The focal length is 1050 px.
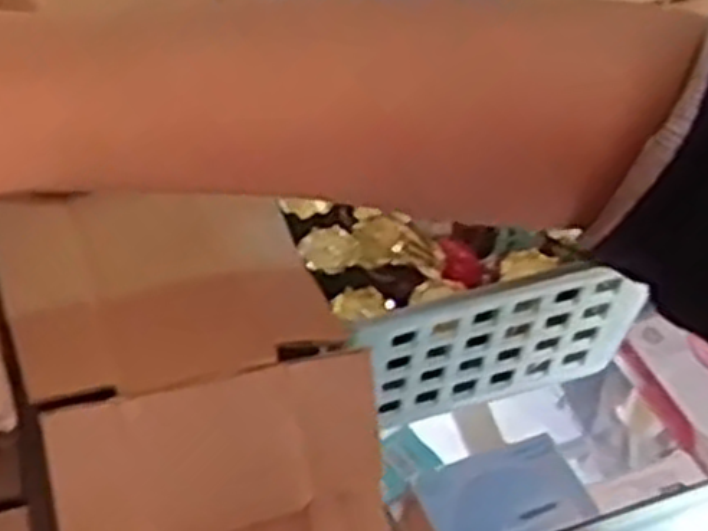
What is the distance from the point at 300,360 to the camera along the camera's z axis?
1.043ft

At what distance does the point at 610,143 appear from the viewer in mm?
274

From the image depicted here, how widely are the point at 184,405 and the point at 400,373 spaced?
0.102 meters

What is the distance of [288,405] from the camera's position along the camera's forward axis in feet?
1.040

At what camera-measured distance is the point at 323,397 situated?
0.322 meters

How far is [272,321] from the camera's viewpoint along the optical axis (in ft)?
1.079

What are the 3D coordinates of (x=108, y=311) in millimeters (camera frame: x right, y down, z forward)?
(-76, 14, 318)

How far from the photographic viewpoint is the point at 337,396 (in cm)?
32.4

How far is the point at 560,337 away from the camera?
399 mm

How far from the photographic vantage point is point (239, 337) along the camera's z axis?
323 millimetres

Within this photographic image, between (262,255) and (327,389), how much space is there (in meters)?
0.053

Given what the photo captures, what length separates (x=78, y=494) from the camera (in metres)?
0.296

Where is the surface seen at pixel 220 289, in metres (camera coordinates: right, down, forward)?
(-0.044, 0.008, 0.336)

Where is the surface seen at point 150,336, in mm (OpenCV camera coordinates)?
(-63, 22, 316)

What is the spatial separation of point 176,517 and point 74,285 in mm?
78
